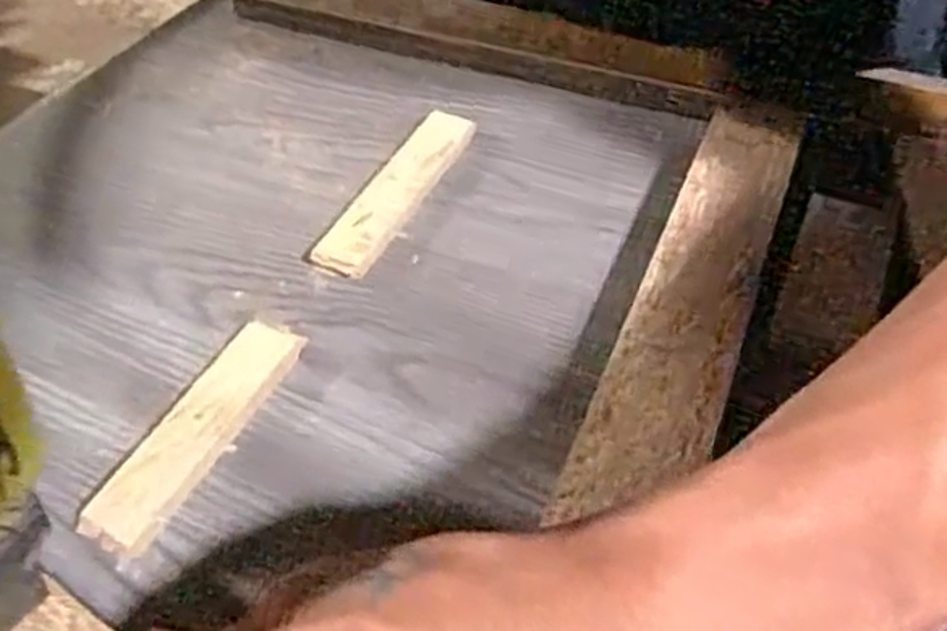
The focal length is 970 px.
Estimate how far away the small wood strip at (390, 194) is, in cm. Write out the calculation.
Edge pixels: (462, 116), (328, 274)
Actual size: about 8.7 cm
Size in the image = sqrt((462 - 328)^2 + (274 - 116)^2) = 207 px
Distance from the camera = focal length * actual size / size in the image = 970 * 8.7 / 207 = 40.8 cm
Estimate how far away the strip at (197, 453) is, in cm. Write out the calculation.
Edge pixels: (285, 328), (99, 546)
Actual size: about 9.4 cm
Size in the image = sqrt((285 - 99)^2 + (546 - 328)^2) = 287 px
Distance from the camera = focal length * actual size / size in the image = 970 * 9.4 / 287 = 31.8 cm
